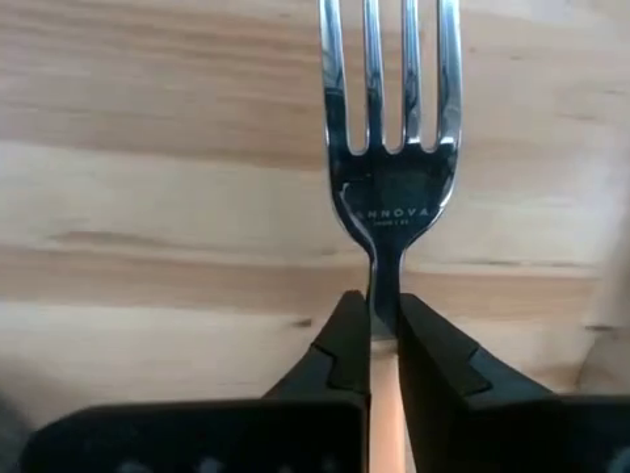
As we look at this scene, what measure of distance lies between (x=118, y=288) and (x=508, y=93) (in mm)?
117

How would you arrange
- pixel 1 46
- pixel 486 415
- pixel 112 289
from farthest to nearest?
pixel 112 289 > pixel 1 46 > pixel 486 415

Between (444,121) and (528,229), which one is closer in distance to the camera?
(444,121)

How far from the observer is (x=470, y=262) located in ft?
0.41

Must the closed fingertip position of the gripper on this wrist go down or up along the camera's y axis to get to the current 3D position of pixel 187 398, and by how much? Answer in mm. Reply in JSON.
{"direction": "down", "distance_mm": 35}

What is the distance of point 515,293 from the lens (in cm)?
13.1

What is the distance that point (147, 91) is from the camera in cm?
10.1

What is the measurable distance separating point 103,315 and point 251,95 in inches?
2.95

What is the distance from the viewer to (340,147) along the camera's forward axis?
0.315 feet

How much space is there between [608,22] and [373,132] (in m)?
0.07

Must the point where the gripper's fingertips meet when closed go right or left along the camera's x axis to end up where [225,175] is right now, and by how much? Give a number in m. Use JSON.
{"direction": "left", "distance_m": 0.042}

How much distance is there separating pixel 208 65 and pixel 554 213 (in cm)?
10.3

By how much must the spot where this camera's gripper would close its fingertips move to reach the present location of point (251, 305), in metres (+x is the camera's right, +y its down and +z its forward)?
(-0.038, 0.002, 0.018)

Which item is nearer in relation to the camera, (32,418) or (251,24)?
(251,24)

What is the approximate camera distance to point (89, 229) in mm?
114

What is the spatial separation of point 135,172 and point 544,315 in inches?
5.13

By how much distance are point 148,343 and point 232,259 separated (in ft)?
0.12

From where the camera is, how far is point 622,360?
14.0 cm

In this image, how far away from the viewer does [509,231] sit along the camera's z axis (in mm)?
122

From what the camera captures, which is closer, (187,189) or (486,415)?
(486,415)

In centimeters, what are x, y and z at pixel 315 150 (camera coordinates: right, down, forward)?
(0.0, -2.2, 10.9)

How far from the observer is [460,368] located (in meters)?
0.07

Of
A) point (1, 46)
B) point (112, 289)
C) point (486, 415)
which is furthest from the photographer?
point (112, 289)

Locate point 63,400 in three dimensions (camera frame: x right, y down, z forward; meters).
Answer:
(-0.076, 0.050, 0.135)

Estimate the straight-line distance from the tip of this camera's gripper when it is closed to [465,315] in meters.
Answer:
0.04

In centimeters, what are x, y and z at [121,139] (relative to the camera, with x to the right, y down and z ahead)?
(-4.6, -2.3, 10.6)

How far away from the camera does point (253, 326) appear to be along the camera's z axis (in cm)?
12.9
